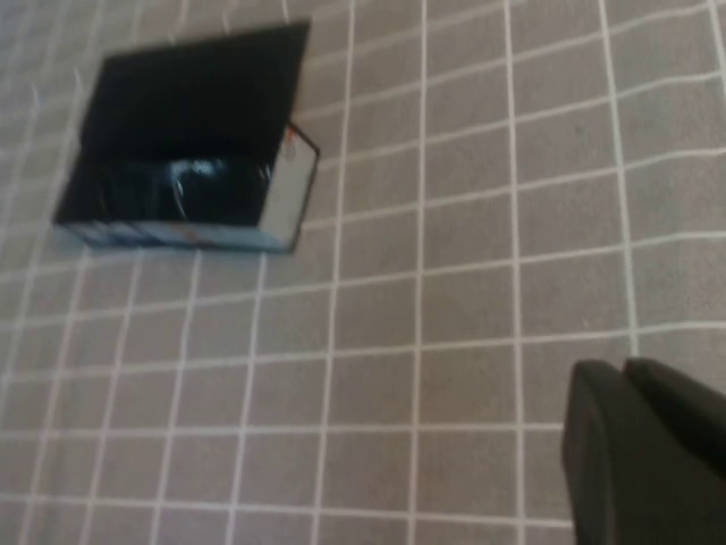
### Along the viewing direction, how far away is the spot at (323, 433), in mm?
351 millimetres

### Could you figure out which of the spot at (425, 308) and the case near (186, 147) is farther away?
the case near (186, 147)

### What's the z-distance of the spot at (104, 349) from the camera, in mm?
454 millimetres

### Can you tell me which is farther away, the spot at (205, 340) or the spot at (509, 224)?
the spot at (205, 340)

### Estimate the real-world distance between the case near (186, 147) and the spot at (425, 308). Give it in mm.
191 millimetres

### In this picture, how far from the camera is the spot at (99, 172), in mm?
468 millimetres

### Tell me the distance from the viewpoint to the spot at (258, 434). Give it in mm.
370 millimetres

